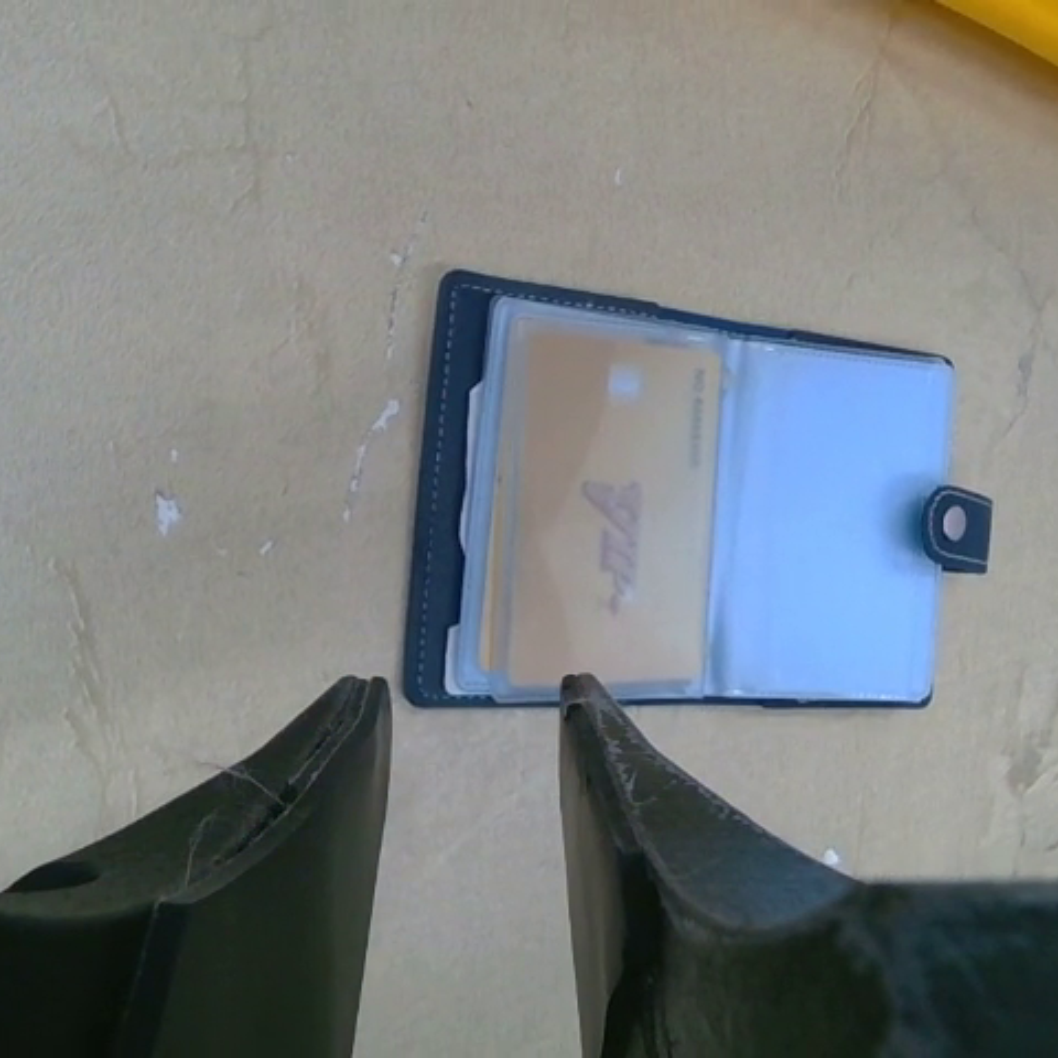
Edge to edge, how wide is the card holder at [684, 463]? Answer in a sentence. Side to side, the width of the card holder at [684, 463] is about 10.0 centimeters.
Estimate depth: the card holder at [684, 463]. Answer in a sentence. Looking through the camera, the card holder at [684, 463] is about 24.3 centimeters away.
